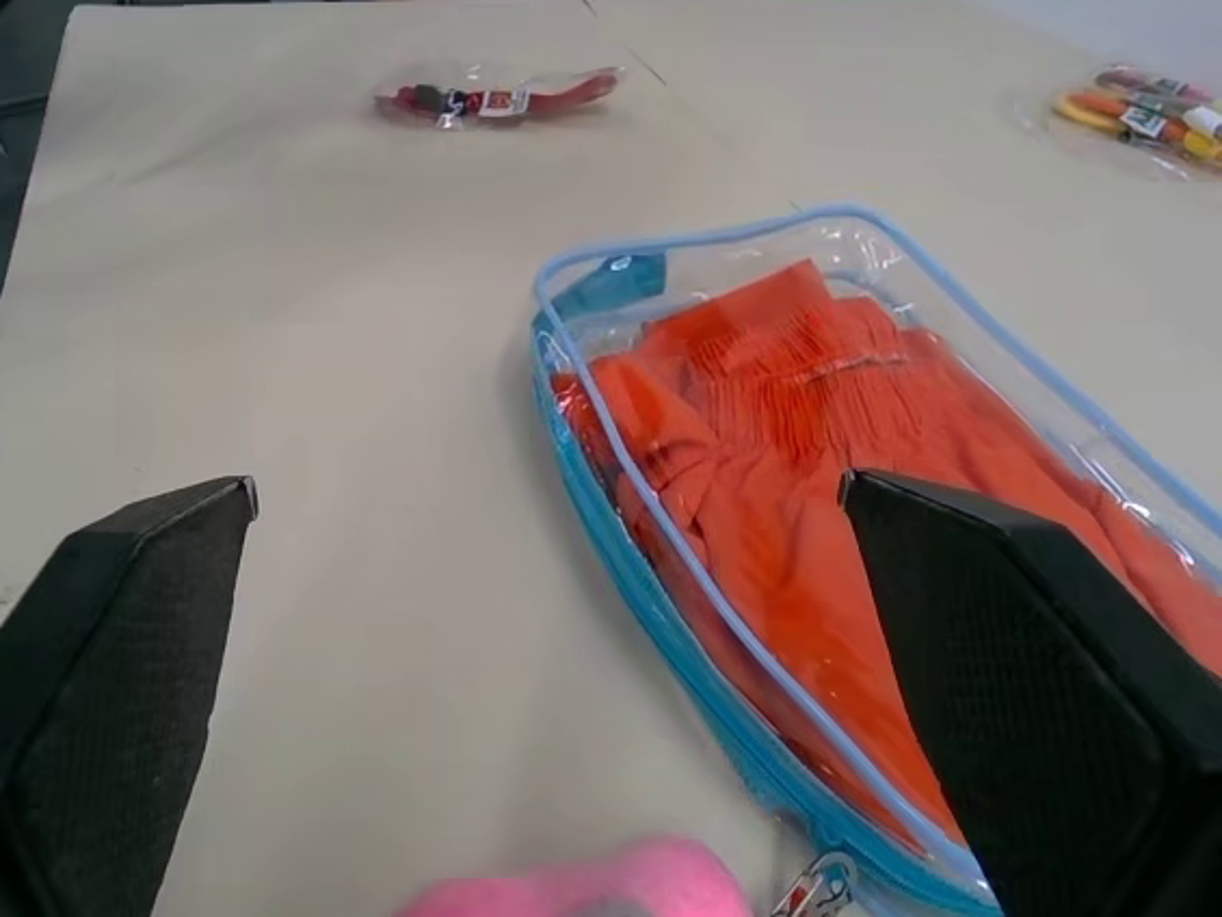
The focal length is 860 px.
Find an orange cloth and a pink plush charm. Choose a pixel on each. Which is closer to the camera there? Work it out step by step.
Orange cloth: pixel (777, 386), depth ≈ 30.1 cm
Pink plush charm: pixel (656, 894), depth ≈ 17.1 cm
Depths: 17.1 < 30.1
Answer: pink plush charm
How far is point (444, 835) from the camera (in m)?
0.207
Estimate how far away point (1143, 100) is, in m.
0.588
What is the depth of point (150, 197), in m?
0.420
